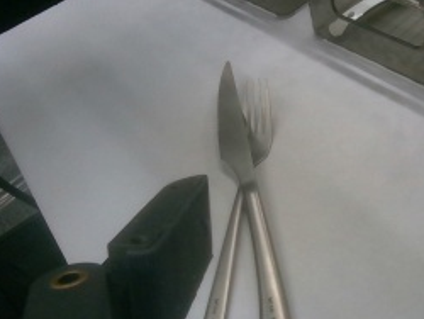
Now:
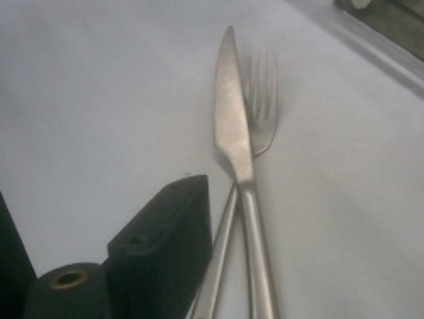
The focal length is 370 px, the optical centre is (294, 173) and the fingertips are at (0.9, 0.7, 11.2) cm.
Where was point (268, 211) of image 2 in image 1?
[270, 208]
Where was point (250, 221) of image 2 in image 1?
[254, 217]
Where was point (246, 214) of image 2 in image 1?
[251, 211]
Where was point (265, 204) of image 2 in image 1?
[267, 203]
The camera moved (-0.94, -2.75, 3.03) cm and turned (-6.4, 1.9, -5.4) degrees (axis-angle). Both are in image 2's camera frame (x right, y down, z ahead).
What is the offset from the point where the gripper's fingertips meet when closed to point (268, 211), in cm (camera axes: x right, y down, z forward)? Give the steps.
In image 1: (270, 208)
Lens distortion: small
Corrected for the turn = (270, 208) rotated by (6.4, -1.9, 5.4) degrees = (257, 164)
Disparity in y = 164 − 211 = -47 px
Pixels from centre = 164 − 173 = -9 px
Depth = (focal length × move down − pixels from centre × move ahead) ÷ disparity = (370 × (-2.75) − (-9) × 3.03) ÷ (-47) = (-1017.5 − (-27.27)) ÷ (-47) = -990.23 ÷ (-47) = 21.1 cm
Right of the camera = (x − centre x) × depth ÷ focal length = (268 − 294) × 21.1 ÷ 370 = -1.5 cm
Down from the camera = (y − centre y) × depth ÷ focal length = (211 − 173) × 21.1 ÷ 370 = 2.2 cm
From the fingertips = (right, down, depth) − fingertips = (-1.5, 2.2, 21.1) − (0.9, 0.7, 11.2) = (-2.4, 1.5, 9.9) cm
Between the fingers? no
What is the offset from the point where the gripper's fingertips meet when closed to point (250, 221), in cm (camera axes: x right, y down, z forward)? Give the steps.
In image 1: (254, 217)
Lens distortion: small
Corrected for the turn = (254, 217) rotated by (6.4, -1.9, 5.4) degrees = (240, 171)
Disparity in y = 171 − 221 = -50 px
Pixels from centre = 171 − 173 = -2 px
Depth = (focal length × move down − pixels from centre × move ahead) ÷ disparity = (370 × (-2.75) − (-2) × 3.03) ÷ (-50) = (-1017.5 − (-6.06)) ÷ (-50) = -1011.44 ÷ (-50) = 20.2 cm
Right of the camera = (x − centre x) × depth ÷ focal length = (250 − 294) × 20.2 ÷ 370 = -2.4 cm
Down from the camera = (y − centre y) × depth ÷ focal length = (221 − 173) × 20.2 ÷ 370 = 2.6 cm
From the fingertips = (right, down, depth) − fingertips = (-2.4, 2.6, 20.2) − (0.9, 0.7, 11.2) = (-3.3, 1.9, 9.0) cm
Between the fingers? no
